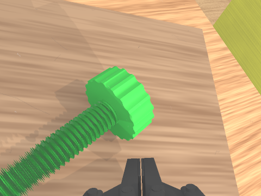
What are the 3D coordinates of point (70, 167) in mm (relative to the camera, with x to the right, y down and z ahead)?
(-40, 46, 151)

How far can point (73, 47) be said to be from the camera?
0.198m

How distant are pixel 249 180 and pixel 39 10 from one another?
232 millimetres

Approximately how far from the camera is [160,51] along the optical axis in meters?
0.221

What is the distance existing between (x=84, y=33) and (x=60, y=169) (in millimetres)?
121

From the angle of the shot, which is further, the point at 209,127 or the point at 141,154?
the point at 209,127

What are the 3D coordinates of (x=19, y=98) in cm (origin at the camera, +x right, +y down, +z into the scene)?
(-7.9, 0.1, 16.5)

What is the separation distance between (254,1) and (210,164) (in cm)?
37.5

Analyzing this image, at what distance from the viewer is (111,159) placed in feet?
0.525

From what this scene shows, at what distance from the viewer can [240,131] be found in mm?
200

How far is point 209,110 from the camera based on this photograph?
20.1cm

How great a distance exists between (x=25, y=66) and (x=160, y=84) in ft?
0.363

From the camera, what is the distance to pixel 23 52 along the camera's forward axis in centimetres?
18.4

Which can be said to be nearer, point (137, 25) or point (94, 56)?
point (94, 56)

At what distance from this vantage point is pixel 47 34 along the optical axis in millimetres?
198

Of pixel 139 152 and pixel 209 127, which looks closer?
pixel 139 152

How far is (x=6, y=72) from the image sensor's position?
17.3cm
